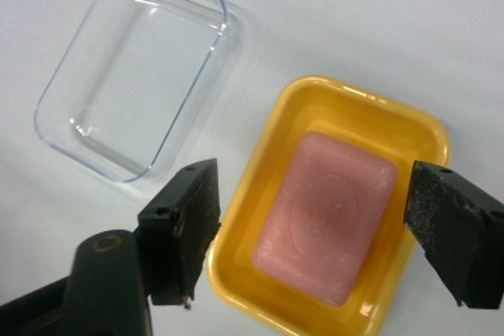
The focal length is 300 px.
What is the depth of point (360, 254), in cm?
14.2
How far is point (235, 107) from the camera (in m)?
0.205
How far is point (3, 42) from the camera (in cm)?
24.3
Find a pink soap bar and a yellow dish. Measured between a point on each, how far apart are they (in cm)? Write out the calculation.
Pink soap bar: at (325, 214), depth ≈ 14.7 cm
Yellow dish: at (325, 107), depth ≈ 17.4 cm
Offset across the image ≈ 5.8 cm
Depth offset = 17.4 - 14.7 = 2.7 cm
Straight-line distance = √(offset across the image² + depth offset²) = √(5.8² + 2.7²) = 6.4 cm
